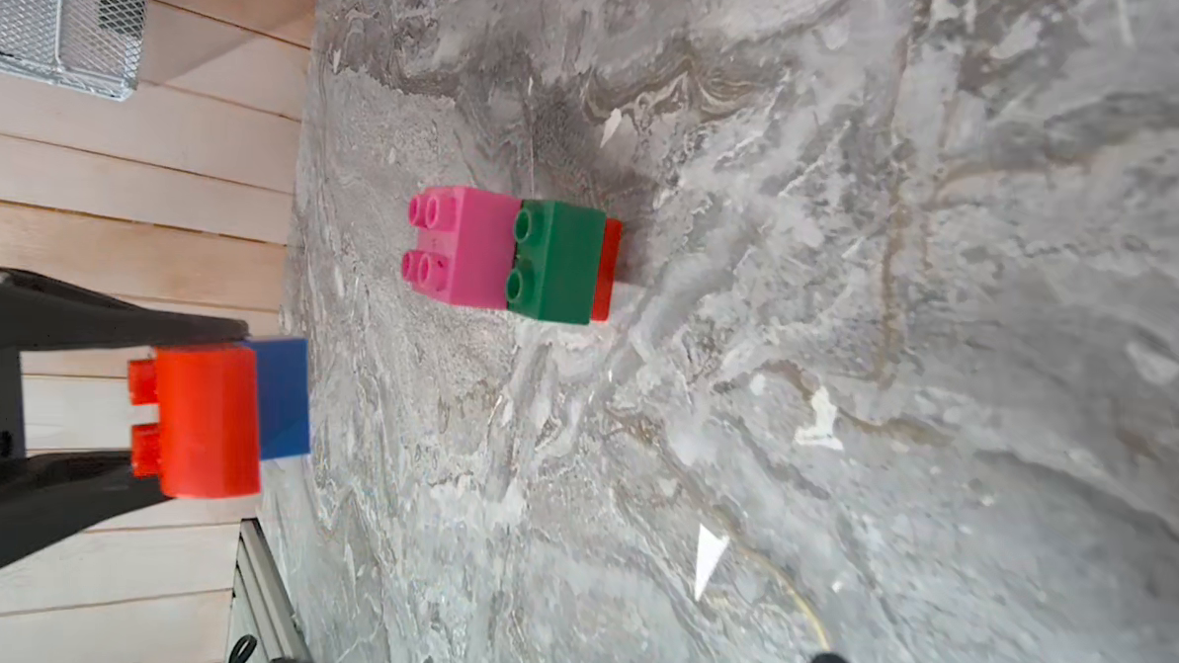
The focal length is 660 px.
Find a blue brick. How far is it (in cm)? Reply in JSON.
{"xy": [280, 395], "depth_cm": 17.5}
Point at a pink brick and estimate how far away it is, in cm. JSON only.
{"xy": [464, 247], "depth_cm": 19.1}
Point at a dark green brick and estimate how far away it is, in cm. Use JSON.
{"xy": [560, 263], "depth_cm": 19.4}
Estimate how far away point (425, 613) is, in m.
0.319
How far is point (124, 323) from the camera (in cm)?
17.7
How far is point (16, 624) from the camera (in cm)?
59.6
